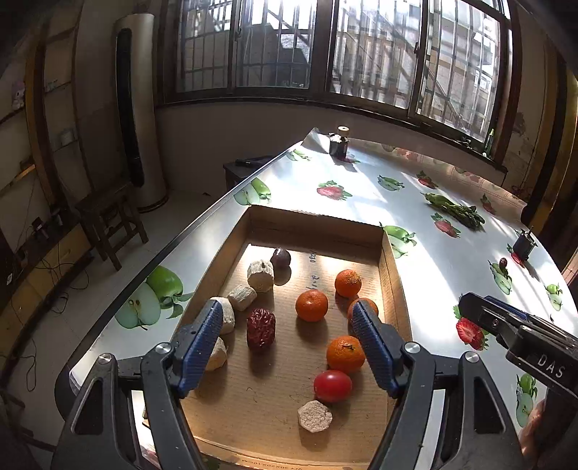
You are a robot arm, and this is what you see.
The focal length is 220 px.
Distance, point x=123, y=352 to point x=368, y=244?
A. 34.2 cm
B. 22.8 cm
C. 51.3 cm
A
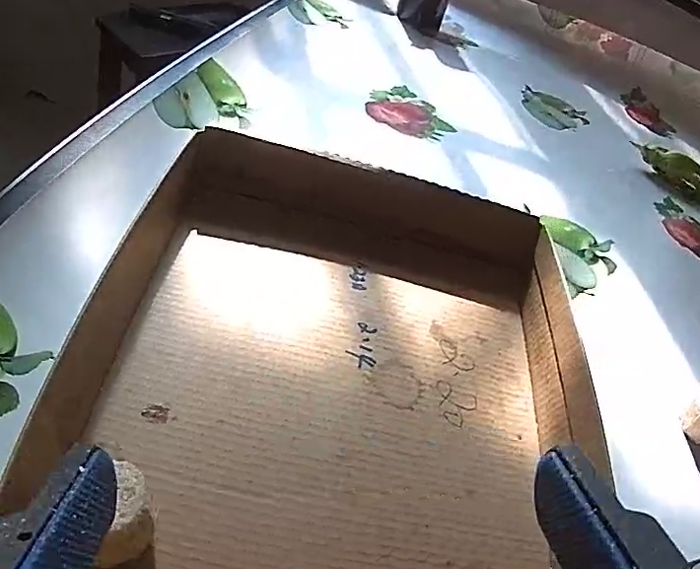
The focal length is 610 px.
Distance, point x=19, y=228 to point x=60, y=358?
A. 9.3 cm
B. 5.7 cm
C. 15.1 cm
A
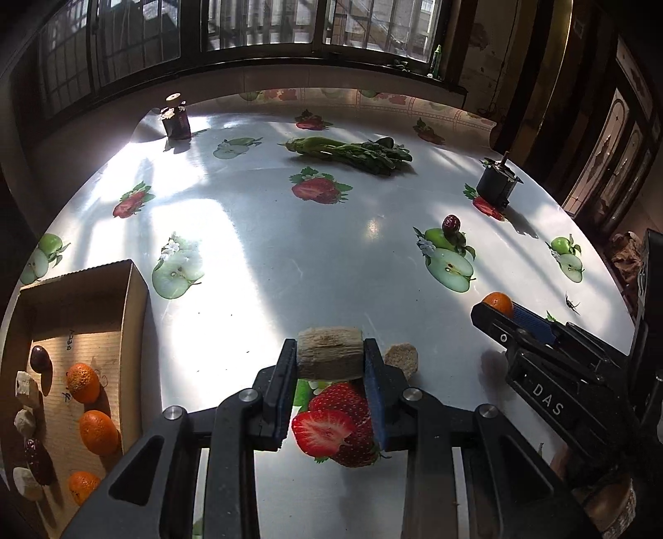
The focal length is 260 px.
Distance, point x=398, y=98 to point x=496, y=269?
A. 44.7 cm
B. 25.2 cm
A
